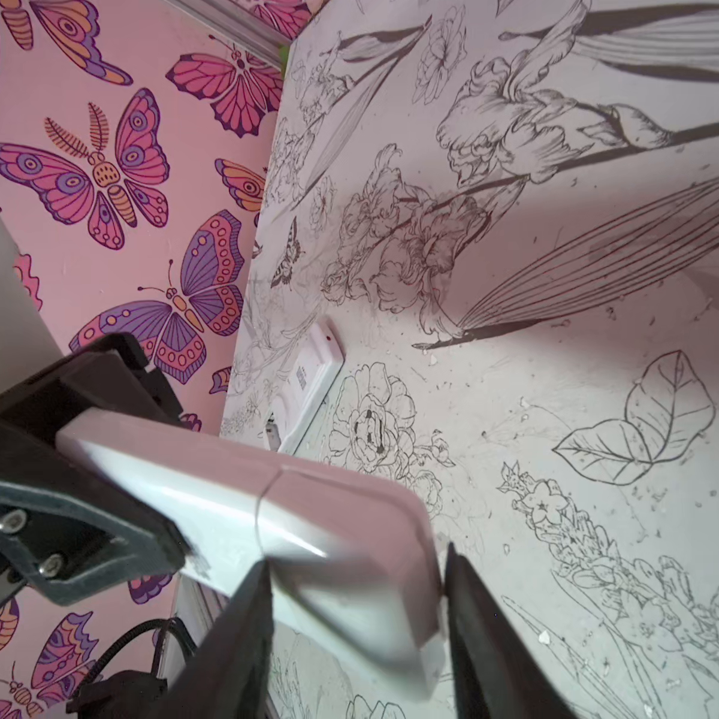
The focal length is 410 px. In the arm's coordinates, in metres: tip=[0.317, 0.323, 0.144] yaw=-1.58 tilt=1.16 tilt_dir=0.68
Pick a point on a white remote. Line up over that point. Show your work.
White remote: pixel (217, 480)
Where the gripper would land: (354, 581)
Error right in the picture ≈ -0.017 m
Error up in the picture ≈ 0.021 m
Picture right, in the arm's axes = (cos(yaw), sin(yaw)) = (cos(-1.58), sin(-1.58)) = (-0.009, -1.000)
Picture up, in the arm's axes = (-sin(yaw), cos(yaw)) = (1.000, -0.009)
Move = error right * picture right + error up * picture up = -0.017 * (-0.009, -1.000) + 0.021 * (1.000, -0.009) = (0.021, 0.017) m
Goal = tip + move = (0.317, 0.323) + (0.021, 0.017) = (0.338, 0.340) m
Length of the move = sqrt(0.021^2 + 0.017^2) = 0.027 m
Lined up already (within 0.02 m)? 0.027 >= 0.02, so no
